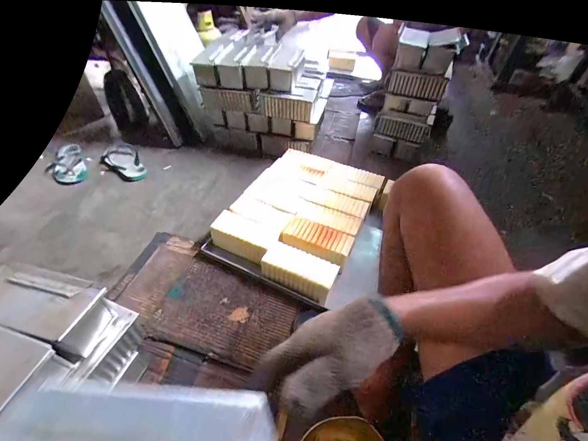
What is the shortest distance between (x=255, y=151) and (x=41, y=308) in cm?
93.9

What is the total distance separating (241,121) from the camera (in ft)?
3.911

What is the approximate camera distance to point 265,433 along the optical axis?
0.175 meters

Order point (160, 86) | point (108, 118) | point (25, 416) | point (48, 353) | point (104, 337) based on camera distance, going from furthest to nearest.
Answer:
1. point (108, 118)
2. point (160, 86)
3. point (104, 337)
4. point (48, 353)
5. point (25, 416)

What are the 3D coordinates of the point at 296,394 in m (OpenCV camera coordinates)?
(0.003, 0.163, 0.267)

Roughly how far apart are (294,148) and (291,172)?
0.209 metres

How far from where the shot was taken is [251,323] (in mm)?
696

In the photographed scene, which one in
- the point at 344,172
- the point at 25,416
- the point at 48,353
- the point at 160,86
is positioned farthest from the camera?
the point at 160,86

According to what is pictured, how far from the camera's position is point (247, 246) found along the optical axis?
793mm

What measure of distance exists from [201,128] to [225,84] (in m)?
0.240

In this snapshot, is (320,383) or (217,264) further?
(217,264)

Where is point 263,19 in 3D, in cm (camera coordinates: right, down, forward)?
(-16.0, -104.7, 148.3)

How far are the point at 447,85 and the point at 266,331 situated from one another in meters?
1.070

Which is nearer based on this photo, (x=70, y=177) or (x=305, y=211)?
(x=305, y=211)

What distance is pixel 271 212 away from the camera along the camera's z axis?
88.1cm

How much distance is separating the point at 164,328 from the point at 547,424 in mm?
695

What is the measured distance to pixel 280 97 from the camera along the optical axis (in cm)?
110.4

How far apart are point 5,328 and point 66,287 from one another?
8.8 centimetres

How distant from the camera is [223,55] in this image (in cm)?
127.4

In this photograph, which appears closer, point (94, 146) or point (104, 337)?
point (104, 337)

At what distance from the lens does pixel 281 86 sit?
3.511 feet

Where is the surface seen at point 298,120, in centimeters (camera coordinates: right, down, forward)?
(1.9, -39.9, 113.7)

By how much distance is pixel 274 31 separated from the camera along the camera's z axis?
56.84 inches
